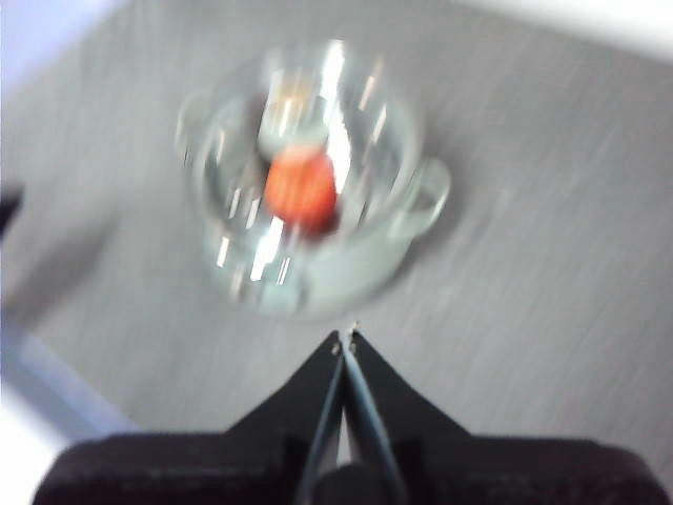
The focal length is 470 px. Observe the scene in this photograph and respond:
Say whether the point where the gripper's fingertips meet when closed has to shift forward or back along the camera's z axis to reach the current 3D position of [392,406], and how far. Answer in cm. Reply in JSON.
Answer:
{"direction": "back", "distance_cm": 4.6}

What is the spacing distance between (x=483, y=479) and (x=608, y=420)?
48.7cm

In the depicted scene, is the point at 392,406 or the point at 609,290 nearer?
the point at 392,406

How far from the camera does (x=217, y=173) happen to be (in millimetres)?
526

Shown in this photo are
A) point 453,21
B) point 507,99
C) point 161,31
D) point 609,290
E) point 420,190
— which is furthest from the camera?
point 161,31

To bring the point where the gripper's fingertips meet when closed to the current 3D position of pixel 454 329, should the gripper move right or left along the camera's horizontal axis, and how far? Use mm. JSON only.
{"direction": "right", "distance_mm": 119}

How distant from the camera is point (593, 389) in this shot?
470 millimetres

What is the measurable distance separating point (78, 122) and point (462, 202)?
58.6 cm

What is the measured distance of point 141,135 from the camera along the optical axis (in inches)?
27.70

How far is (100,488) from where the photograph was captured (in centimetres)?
5.2

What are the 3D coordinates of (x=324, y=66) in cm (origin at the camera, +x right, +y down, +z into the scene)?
(-2.2, -19.9, 51.4)

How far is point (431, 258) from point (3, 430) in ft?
1.65

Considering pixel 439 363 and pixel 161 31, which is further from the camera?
pixel 161 31

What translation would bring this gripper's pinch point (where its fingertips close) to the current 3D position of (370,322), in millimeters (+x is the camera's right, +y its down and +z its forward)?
(29, 54, 394)

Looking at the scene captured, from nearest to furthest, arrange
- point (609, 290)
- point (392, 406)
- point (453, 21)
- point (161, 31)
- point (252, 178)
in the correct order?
point (392, 406), point (609, 290), point (252, 178), point (453, 21), point (161, 31)

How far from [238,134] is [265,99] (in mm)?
52

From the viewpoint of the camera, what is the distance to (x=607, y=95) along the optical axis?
0.66 metres

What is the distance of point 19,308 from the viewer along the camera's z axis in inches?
22.64

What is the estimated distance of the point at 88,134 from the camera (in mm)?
714

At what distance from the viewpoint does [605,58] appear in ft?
2.27

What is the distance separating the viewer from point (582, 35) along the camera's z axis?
72.1 cm

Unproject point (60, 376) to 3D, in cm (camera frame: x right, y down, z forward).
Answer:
(-31.5, 13.9, 52.8)

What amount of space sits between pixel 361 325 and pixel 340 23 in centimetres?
52.7

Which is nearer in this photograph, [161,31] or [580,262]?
[580,262]

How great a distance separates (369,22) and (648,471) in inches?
32.66

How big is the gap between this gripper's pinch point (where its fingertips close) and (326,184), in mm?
374

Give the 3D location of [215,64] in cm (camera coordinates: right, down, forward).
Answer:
(-20.8, -29.9, 76.4)
